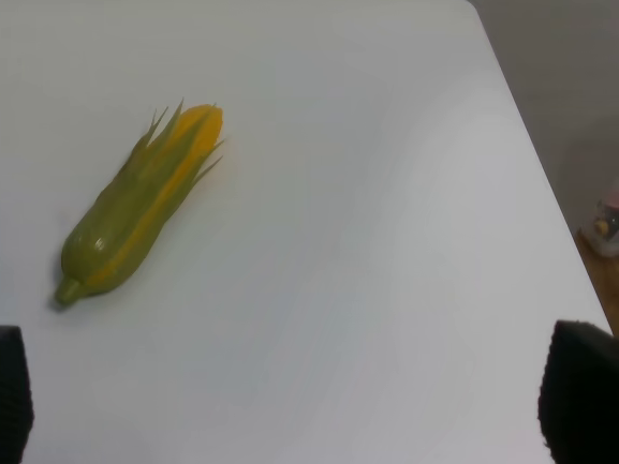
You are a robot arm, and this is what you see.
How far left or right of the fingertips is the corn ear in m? left by 0.086 m
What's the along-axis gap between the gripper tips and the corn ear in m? 0.319 m
